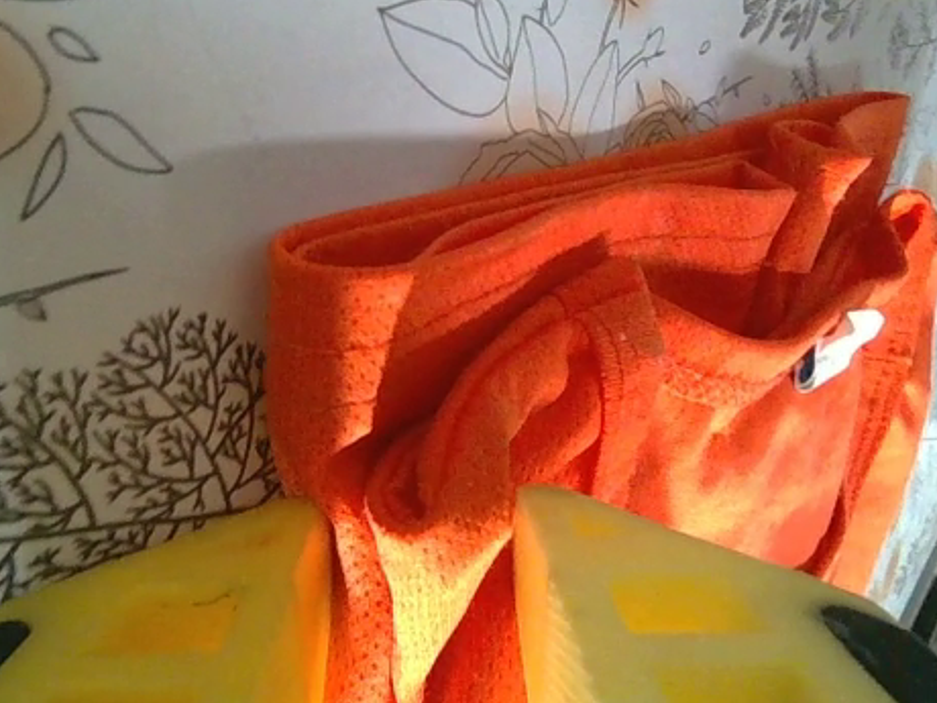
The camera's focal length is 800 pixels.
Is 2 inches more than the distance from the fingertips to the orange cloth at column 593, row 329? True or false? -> True.
